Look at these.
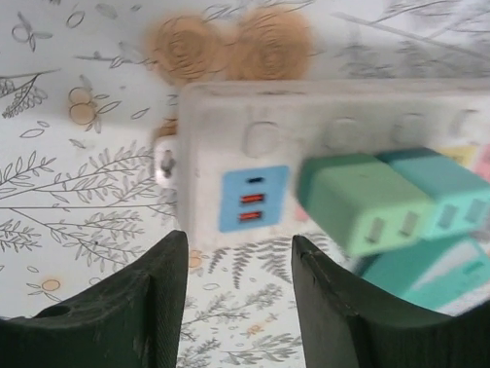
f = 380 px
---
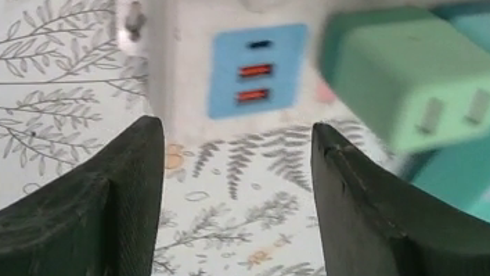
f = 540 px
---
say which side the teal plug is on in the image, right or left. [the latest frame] Right
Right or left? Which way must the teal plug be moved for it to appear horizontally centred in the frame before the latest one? Left
